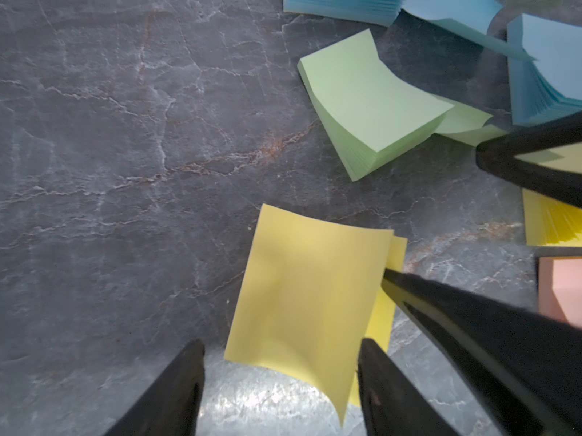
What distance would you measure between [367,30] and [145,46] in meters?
0.133

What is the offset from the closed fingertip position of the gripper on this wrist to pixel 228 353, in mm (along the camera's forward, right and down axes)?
(33, -27, 18)

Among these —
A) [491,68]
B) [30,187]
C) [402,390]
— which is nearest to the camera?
[402,390]

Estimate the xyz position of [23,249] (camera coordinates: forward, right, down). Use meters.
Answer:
(0.112, -0.131, 0.014)

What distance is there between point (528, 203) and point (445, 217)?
0.066 m

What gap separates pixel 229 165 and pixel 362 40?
111 mm

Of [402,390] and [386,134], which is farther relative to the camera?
[386,134]

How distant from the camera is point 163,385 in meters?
0.069

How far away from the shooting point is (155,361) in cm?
12.2

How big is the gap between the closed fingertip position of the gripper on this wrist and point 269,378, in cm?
5.1

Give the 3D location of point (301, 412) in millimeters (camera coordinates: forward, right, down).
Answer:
(137, 6, 101)

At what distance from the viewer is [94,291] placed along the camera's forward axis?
11.8 cm

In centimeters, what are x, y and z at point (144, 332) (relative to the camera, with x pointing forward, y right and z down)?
(12.1, -7.5, 5.5)

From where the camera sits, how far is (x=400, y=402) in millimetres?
68

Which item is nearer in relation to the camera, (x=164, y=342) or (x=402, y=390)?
(x=402, y=390)

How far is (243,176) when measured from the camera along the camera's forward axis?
0.461ft

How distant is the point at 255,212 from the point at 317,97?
0.073 m

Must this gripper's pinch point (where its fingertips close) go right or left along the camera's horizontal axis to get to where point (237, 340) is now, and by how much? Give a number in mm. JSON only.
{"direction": "left", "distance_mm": 23}

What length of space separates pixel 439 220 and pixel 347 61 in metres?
0.112

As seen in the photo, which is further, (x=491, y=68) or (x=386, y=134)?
(x=491, y=68)

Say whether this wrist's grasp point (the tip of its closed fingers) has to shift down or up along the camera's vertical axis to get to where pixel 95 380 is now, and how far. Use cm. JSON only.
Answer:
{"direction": "down", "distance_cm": 2.5}

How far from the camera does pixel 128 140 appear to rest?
0.127 meters

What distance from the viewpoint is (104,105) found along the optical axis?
126 millimetres

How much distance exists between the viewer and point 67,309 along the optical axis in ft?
0.375

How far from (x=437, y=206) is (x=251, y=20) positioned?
16.4 cm

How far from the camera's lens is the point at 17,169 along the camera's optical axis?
0.373ft

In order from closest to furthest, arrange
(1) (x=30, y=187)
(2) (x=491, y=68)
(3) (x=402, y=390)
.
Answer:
(3) (x=402, y=390) → (1) (x=30, y=187) → (2) (x=491, y=68)
